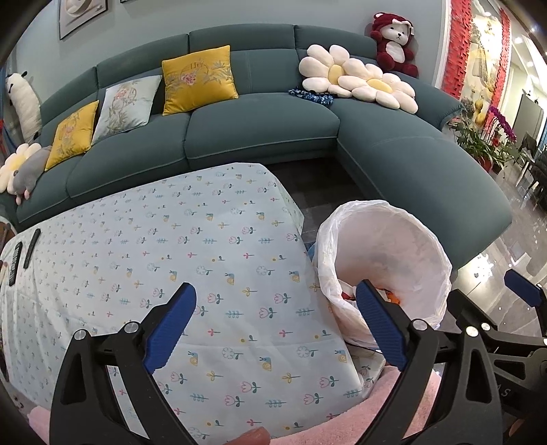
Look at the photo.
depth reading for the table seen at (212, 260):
33 cm
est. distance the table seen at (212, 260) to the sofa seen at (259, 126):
67 cm
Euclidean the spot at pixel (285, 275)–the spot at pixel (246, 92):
116 cm
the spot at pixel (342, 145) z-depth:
84 cm
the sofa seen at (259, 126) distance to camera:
81 cm
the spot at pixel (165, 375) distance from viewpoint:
20 cm
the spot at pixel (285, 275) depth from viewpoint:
31 cm
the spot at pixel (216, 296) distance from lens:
29 cm
